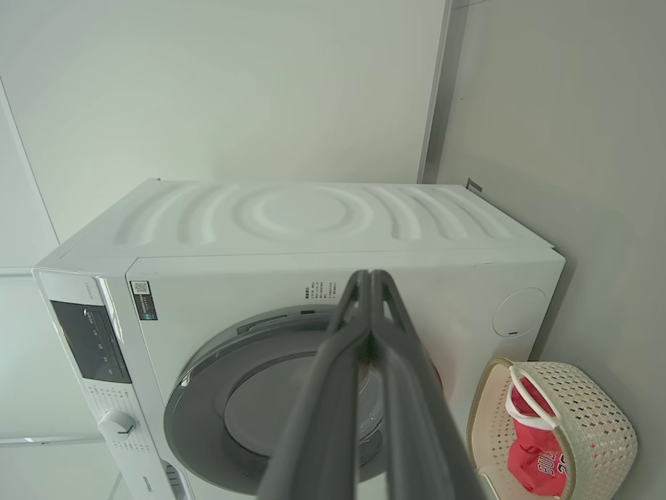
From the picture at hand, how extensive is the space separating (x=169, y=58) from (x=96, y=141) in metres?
0.291

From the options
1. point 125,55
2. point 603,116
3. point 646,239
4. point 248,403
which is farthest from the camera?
point 125,55

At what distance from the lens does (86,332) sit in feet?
1.664

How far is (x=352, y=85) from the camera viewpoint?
0.908m

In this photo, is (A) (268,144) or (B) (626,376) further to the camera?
(A) (268,144)

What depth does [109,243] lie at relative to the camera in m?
0.534

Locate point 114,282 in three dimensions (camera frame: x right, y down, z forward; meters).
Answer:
(-0.293, 0.044, 0.467)

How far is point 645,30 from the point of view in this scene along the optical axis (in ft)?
1.296

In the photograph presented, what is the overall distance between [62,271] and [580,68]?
80.8cm

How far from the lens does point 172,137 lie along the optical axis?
93.4 centimetres

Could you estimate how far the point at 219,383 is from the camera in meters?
0.519

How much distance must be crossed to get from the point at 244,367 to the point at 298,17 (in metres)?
0.810

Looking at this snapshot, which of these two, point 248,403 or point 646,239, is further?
point 248,403

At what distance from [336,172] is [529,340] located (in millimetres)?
684

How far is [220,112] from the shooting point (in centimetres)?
92.6

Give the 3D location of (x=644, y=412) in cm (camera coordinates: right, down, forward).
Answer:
(40.0, 20.8, 37.7)

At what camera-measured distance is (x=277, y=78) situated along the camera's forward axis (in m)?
0.903

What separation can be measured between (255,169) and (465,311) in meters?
0.731

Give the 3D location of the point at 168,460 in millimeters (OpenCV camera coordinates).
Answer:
(-308, 390, 609)

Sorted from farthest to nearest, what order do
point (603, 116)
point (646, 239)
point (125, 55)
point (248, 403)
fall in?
1. point (125, 55)
2. point (248, 403)
3. point (603, 116)
4. point (646, 239)

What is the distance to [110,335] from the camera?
0.507m

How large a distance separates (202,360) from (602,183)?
2.100 feet

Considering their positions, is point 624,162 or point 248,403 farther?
point 248,403
